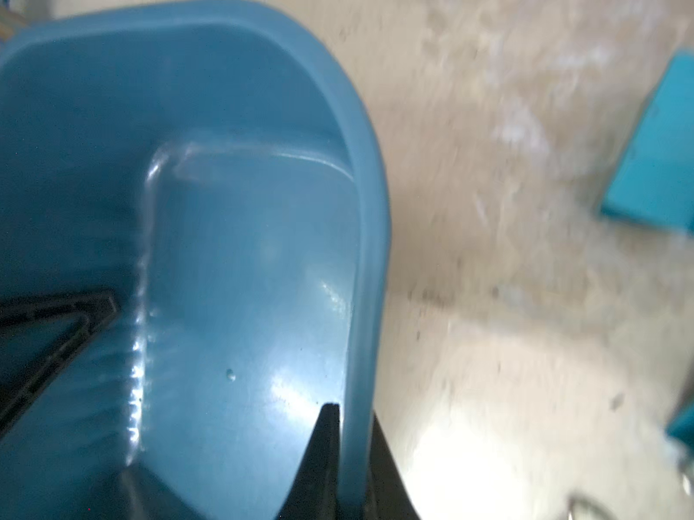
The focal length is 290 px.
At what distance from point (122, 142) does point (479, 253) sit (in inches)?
6.95

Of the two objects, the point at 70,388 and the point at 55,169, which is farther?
the point at 70,388

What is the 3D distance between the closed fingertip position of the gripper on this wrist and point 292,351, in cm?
5.1

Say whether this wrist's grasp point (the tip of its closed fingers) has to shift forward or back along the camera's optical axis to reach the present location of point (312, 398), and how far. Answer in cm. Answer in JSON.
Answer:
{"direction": "forward", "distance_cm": 3.9}

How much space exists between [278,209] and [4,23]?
0.36 m

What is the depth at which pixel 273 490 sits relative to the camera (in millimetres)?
144

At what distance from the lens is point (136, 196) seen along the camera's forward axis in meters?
0.15

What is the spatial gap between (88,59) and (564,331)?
0.21 m

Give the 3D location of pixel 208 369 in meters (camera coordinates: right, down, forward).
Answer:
(-0.073, 0.054, 0.154)

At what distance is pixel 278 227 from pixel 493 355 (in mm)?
118

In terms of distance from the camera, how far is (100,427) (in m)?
0.16

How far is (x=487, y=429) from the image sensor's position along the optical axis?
0.14 metres

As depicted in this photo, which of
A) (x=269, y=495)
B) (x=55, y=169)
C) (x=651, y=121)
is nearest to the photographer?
(x=651, y=121)

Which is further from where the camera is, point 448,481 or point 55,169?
point 448,481

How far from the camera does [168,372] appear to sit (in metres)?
0.16

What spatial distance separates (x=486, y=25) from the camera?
14.3 centimetres

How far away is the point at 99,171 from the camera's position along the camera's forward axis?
0.13 m

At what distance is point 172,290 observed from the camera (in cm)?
16.0

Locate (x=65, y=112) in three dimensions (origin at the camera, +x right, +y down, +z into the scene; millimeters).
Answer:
(-111, -54, 114)

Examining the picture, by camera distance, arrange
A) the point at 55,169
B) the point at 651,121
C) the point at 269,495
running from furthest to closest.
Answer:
the point at 269,495 > the point at 55,169 > the point at 651,121

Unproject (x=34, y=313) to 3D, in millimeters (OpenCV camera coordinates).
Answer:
(-139, 22, 129)

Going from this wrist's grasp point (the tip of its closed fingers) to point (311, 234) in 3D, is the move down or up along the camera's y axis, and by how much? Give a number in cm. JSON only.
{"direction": "up", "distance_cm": 6.1}

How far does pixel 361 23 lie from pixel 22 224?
18.9 cm

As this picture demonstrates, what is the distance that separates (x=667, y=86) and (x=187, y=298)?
21.7 cm

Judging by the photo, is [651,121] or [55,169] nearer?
[651,121]

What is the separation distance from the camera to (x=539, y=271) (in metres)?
0.14

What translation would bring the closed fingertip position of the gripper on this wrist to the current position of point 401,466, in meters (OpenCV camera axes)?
(0.029, 0.056, 0.066)
